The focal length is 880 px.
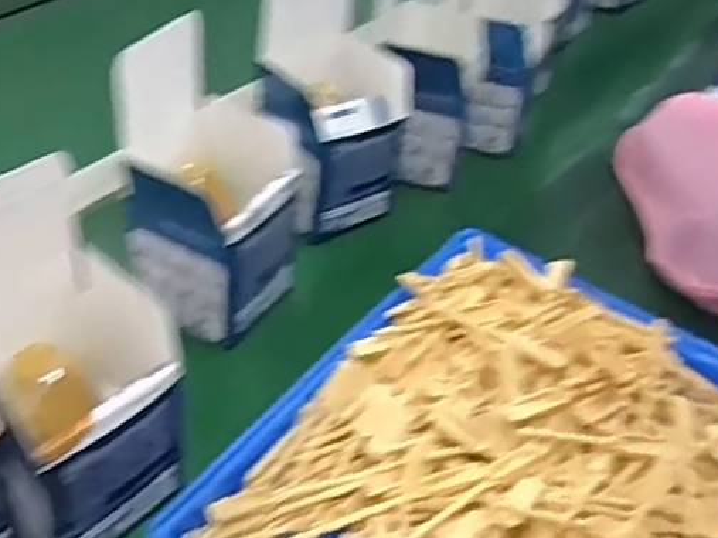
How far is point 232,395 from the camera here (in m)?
0.61

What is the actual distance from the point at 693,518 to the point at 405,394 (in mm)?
164

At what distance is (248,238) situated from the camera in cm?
53.3

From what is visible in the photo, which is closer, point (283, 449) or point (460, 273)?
point (283, 449)

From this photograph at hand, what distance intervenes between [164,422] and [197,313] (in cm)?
12.2

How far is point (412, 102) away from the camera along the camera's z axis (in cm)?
66.7

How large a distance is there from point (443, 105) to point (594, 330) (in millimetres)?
224

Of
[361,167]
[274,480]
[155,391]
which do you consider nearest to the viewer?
[155,391]

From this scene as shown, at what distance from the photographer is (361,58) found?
0.67 m

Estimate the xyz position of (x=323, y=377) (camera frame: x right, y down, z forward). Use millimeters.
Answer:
(-21, 63, 517)

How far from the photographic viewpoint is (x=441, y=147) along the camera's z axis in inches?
28.25

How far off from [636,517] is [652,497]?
0.071 feet

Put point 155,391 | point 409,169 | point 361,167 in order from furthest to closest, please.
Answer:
1. point 409,169
2. point 361,167
3. point 155,391

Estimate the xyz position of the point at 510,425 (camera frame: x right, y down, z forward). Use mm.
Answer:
(83, 86, 491)

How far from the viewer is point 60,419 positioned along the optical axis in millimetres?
424

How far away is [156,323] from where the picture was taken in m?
0.47

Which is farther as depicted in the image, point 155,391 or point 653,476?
point 653,476

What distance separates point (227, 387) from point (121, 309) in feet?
0.54

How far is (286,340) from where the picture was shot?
2.169 ft

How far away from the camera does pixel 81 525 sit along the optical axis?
1.400 feet

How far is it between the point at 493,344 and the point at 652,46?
95.5cm

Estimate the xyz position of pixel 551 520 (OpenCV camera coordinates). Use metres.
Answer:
(0.094, 0.123, 0.442)

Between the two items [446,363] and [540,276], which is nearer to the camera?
[446,363]
